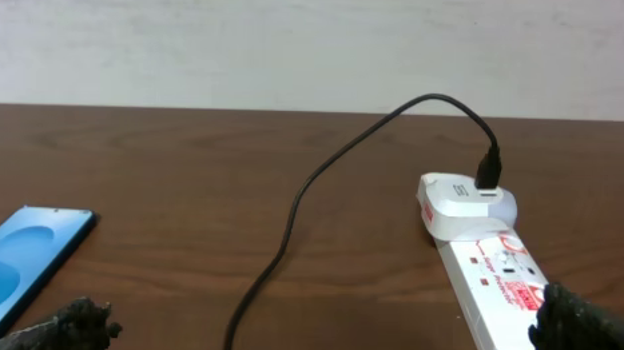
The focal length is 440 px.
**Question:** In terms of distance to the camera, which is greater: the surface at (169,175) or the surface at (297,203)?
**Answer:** The surface at (169,175)

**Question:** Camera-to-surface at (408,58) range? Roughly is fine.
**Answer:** 59 centimeters

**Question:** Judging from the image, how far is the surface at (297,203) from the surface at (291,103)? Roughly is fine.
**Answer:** 25 centimeters

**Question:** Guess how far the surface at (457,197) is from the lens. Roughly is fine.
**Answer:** 34 centimeters

